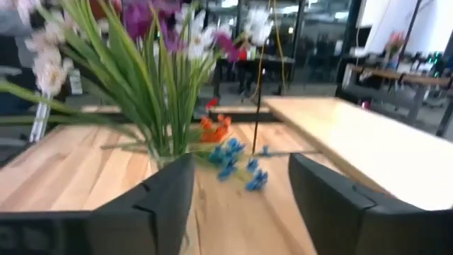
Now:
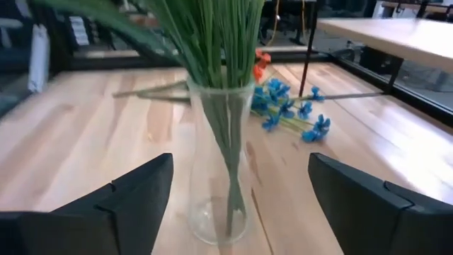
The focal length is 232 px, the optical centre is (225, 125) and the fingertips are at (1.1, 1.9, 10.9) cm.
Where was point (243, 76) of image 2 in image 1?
[182, 149]
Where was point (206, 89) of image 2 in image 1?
[159, 158]
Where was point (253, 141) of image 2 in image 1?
[207, 188]
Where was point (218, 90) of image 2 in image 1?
[167, 158]
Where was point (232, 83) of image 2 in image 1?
[176, 152]
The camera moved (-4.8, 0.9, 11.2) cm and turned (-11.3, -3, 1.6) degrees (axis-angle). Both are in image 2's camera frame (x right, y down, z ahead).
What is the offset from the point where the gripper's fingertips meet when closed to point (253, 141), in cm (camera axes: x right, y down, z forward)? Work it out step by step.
Match in image 1: (207, 188)
Lens distortion: small
Without the rotation = (207, 188) rotated by (11.3, 3, -1.6) degrees = (221, 141)
Disparity in x = 221 - 253 = -32 px
Pixels from centre = 221 - 225 = -4 px
Depth = (focal length * move right - pixels from centre * move ahead) / disparity = (232 * (-4.8) - (-4) * 11.2) / (-32) = (-1113.6 - (-44.8)) / (-32) = -1068.8 / (-32) = 33.4 cm
Right of the camera = (x - centre x) * depth / focal length = (253 - 225) * 33.4 / 232 = 4.0 cm
Down from the camera = (y - centre y) * depth / focal length = (141 - 125) * 33.4 / 232 = 2.3 cm
Offset = (right, down, depth) - fingertips = (4.0, 2.3, 33.4) - (1.1, 1.9, 10.9) = (2.9, 0.4, 22.5) cm
Would closing now pinch that exact spot? no
